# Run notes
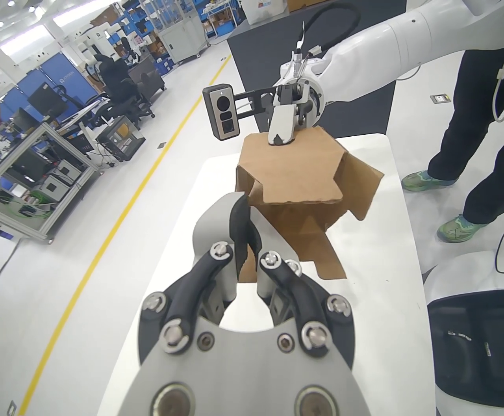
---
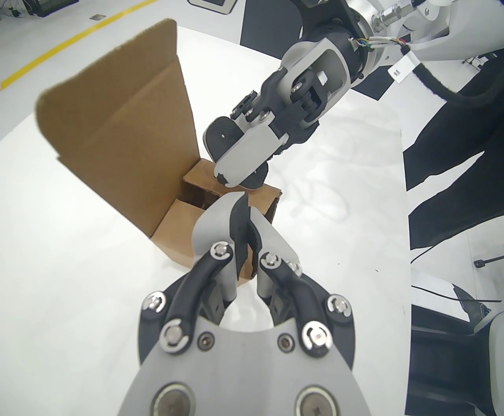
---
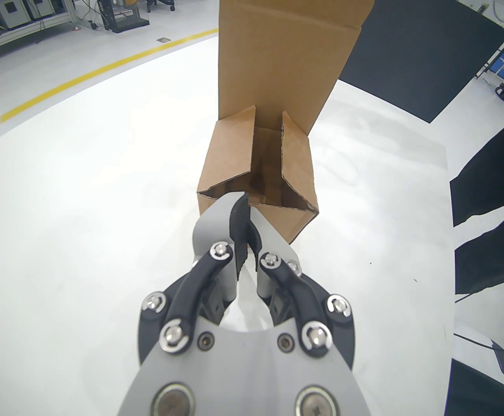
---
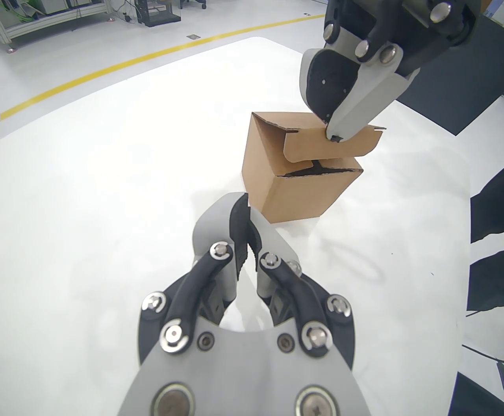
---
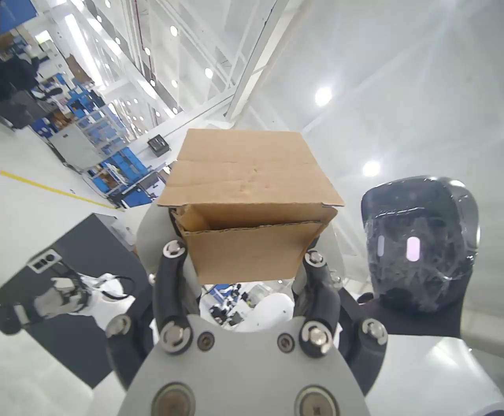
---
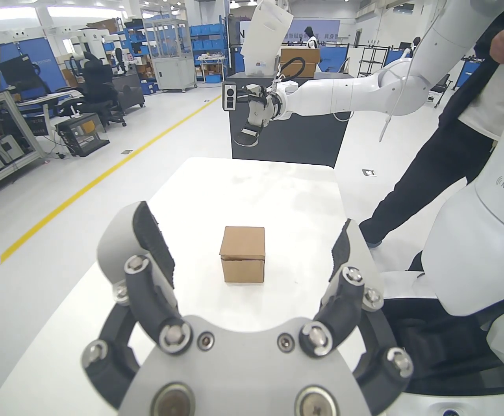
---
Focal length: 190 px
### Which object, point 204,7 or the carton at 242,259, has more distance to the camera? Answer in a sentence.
Point 204,7 is farther.

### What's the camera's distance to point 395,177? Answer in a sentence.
Point 395,177 sits about 1.84 m away.

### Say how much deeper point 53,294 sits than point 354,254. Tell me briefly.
0.95 m.

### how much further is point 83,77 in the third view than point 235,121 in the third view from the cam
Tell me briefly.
1.25 m.

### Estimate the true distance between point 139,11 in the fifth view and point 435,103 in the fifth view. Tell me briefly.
Looks like 9.68 m.

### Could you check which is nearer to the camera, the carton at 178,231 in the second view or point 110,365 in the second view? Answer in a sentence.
The carton at 178,231 in the second view sits closer.

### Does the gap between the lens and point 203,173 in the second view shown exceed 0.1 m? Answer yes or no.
yes

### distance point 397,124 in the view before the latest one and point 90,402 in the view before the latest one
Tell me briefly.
Approximately 6.36 m.

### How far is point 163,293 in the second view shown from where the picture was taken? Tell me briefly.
Roughly 0.08 m from the viewpoint.

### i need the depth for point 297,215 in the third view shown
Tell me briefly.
Estimated at 0.13 m.

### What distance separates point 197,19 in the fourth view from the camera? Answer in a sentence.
It's 2.27 m away.

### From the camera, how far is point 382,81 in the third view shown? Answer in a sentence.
It's about 0.77 m away.

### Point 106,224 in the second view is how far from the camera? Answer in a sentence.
The depth is 0.21 m.

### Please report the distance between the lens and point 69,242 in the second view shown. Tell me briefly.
0.20 m from the camera.

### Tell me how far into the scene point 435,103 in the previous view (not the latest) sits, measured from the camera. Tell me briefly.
3.64 m or so.

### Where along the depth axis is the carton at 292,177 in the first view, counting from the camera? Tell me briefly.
About 0.12 m.

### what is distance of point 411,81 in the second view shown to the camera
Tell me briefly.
2.06 m, roughly.

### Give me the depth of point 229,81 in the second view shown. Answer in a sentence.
Its depth is about 0.35 m.

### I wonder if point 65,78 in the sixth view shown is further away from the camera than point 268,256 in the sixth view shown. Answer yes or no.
yes

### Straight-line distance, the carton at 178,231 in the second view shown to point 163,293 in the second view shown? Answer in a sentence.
I'd say 0.06 m.

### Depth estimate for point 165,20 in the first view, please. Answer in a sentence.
It's about 4.41 m away.

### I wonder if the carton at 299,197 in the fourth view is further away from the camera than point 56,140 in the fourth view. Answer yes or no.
no

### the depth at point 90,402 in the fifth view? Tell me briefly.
Depth: 0.46 m.

